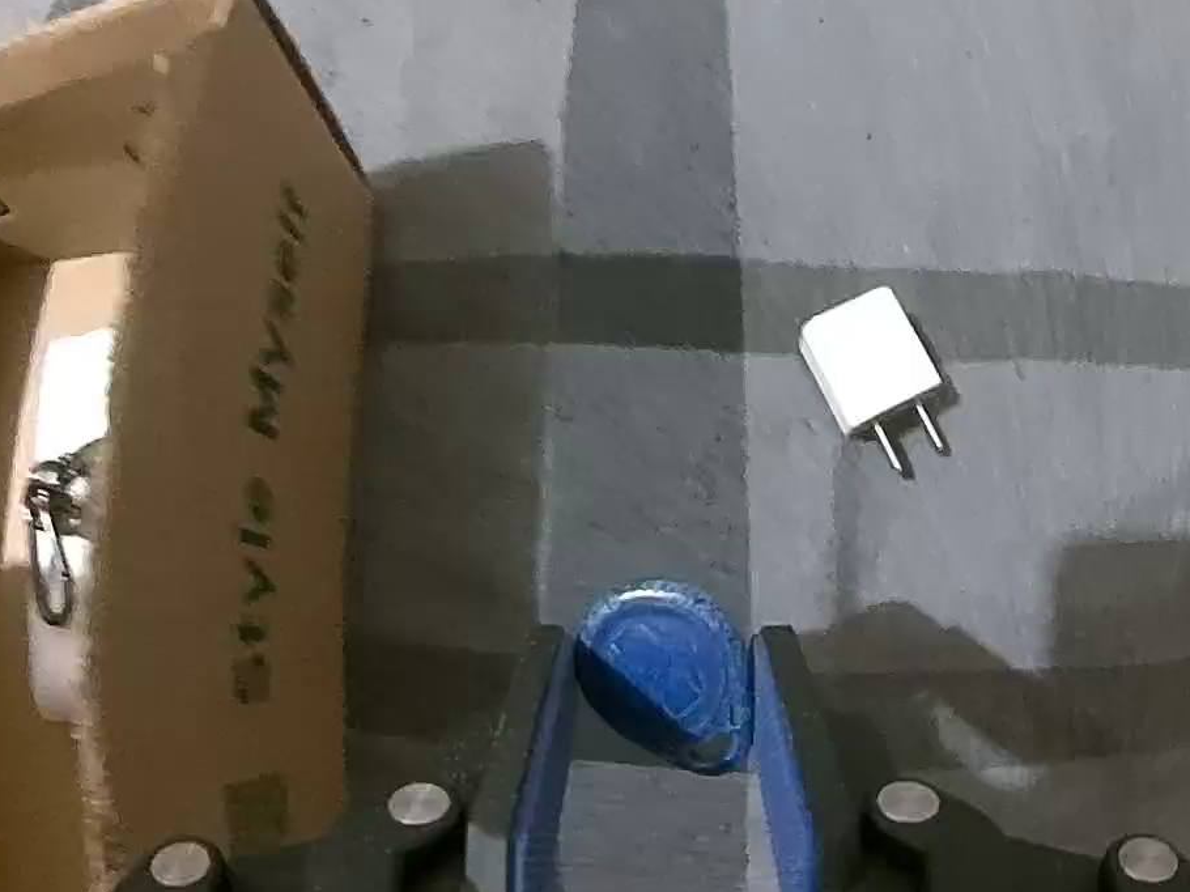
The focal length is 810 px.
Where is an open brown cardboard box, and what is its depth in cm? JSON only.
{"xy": [221, 374], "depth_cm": 16.0}
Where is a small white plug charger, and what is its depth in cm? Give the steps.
Position in the image: (871, 364)
Edge pixels: (830, 413), (934, 356)
Size in pixels = sqrt((934 - 830)^2 + (413 - 356)^2) = 119 px
Physical size ≈ 3.2 cm
Depth = focal length * physical size / size in pixels = 810 * 3.2 / 119 = 21.8 cm
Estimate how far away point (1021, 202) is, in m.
0.23
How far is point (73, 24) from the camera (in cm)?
14.5
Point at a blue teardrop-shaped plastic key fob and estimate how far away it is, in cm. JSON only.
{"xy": [666, 691], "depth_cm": 11.7}
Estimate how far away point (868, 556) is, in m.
0.21
